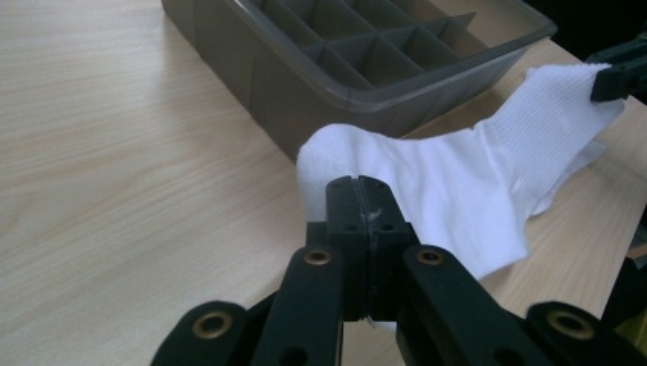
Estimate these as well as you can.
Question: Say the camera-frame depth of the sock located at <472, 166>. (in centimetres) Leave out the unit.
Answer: 20.5

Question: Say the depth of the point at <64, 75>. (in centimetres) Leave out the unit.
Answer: 21.1

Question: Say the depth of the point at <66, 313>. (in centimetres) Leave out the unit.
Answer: 14.2

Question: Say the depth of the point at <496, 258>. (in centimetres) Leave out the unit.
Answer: 18.4

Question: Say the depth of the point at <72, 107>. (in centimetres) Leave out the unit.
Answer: 19.9

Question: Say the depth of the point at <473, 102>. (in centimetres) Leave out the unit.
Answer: 34.5

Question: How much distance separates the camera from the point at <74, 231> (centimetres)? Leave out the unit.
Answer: 16.1

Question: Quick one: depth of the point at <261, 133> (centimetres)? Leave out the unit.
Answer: 23.3

